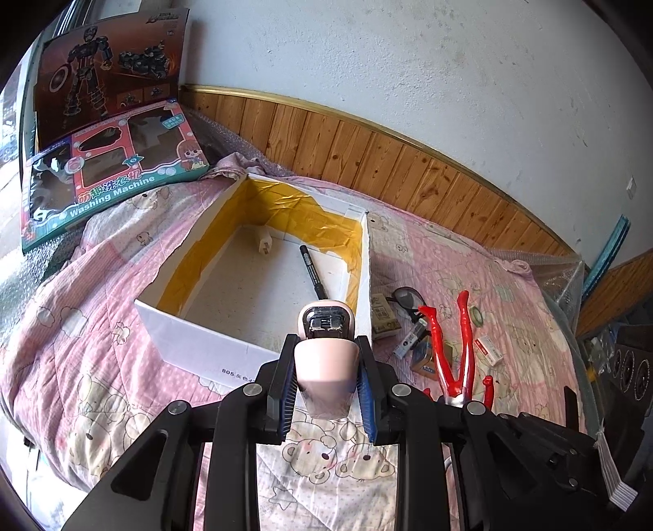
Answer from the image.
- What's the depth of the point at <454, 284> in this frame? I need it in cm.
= 57.4
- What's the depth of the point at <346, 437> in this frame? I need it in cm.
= 26.3
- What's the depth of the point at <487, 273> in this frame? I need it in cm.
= 68.2
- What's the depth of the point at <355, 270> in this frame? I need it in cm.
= 37.7
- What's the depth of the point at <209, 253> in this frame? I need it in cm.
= 35.5
